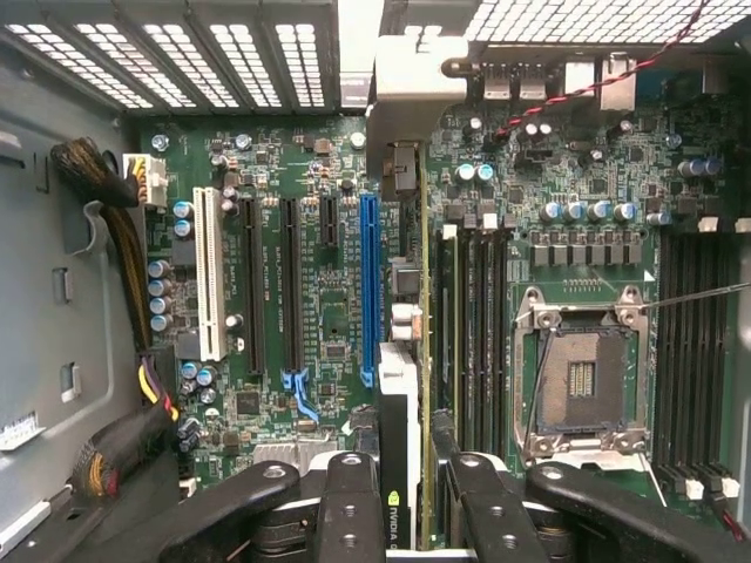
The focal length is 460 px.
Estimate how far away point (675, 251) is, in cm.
24.9
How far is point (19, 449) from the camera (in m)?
0.154
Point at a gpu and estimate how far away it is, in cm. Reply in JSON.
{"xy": [399, 398], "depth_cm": 12.5}
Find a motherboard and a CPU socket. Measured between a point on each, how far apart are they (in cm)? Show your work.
Motherboard: at (586, 177), depth: about 24.7 cm
CPU socket: at (583, 382), depth: about 25.5 cm
Offset across the image: about 11.2 cm
Depth offset = 25.5 - 24.7 = 0.8 cm
Straight-line distance = sqrt(offset across the image^2 + depth offset^2) = sqrt(11.2^2 + 0.8^2) = 11.2 cm
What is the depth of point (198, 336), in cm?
23.9
